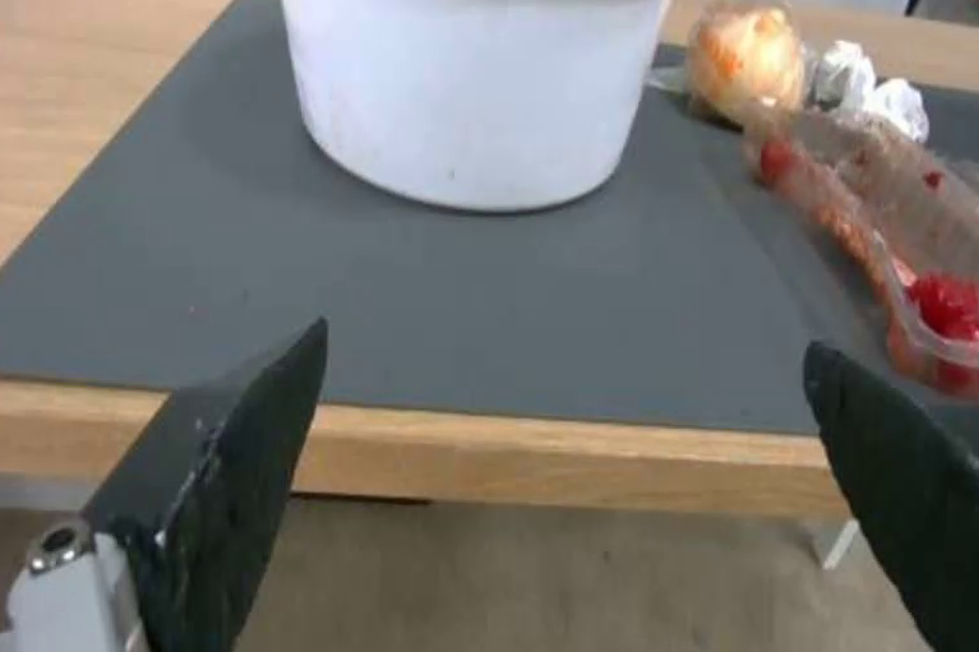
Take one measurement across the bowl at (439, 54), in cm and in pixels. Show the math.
Physical size ≈ 18.4 cm
Endpoints: (290, 54), (652, 54)
Size in pixels = 652 - 290 = 362 px
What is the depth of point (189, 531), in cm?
8.0
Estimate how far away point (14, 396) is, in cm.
21.3
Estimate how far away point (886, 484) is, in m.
0.10
